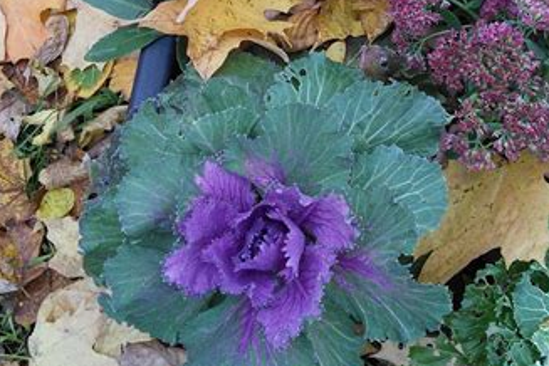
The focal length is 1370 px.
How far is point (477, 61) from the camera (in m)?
1.154
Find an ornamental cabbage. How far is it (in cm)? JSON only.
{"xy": [271, 230], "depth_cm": 98.3}
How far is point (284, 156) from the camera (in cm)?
99.7
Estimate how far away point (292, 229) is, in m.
0.957
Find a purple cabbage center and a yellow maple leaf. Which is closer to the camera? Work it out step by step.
Purple cabbage center: at (261, 247), depth: about 97.0 cm
Yellow maple leaf: at (234, 2), depth: about 130.3 cm
Comparison: 97.0 < 130.3
Closer: purple cabbage center
